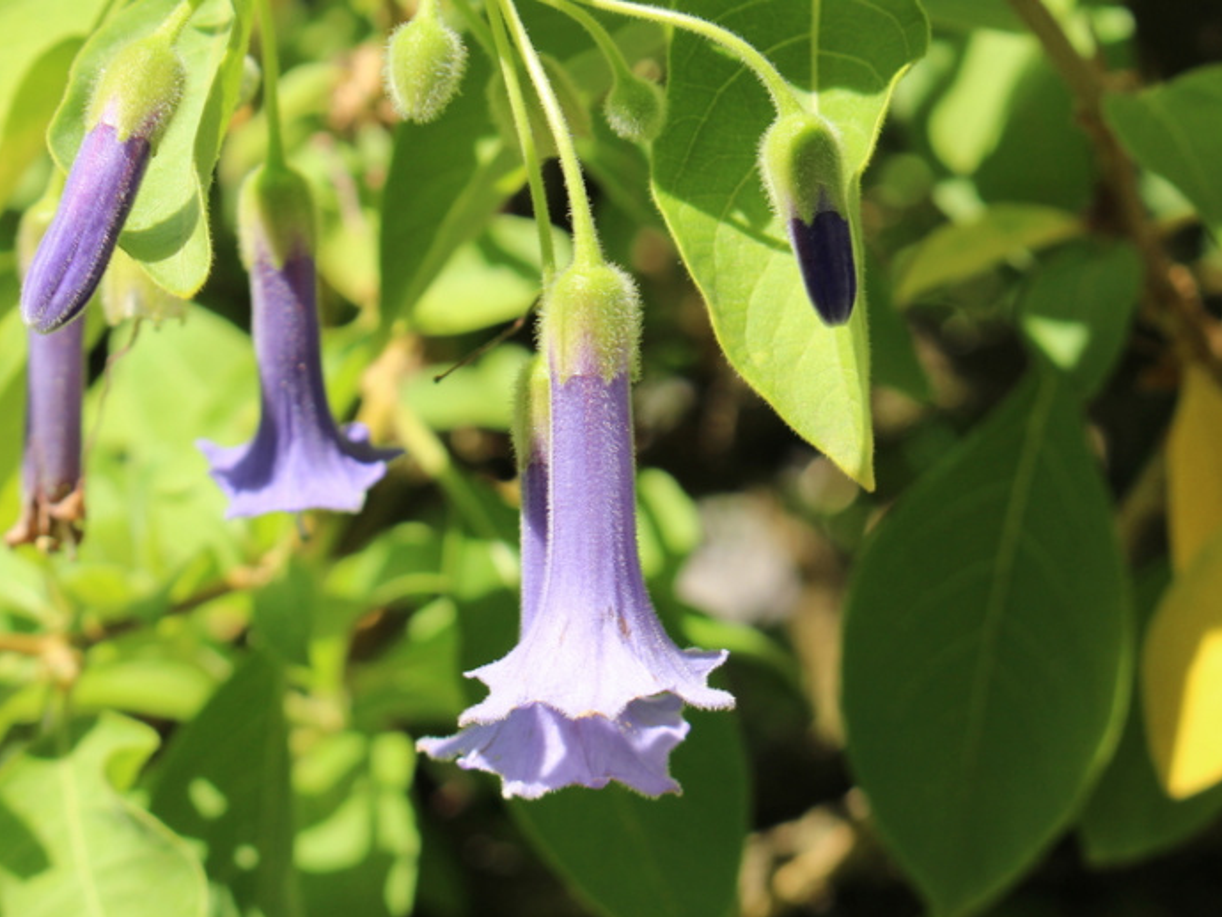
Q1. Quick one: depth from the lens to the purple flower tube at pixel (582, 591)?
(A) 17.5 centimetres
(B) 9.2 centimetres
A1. A

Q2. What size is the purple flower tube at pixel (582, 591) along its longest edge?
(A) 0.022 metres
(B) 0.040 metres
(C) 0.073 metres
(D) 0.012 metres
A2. B

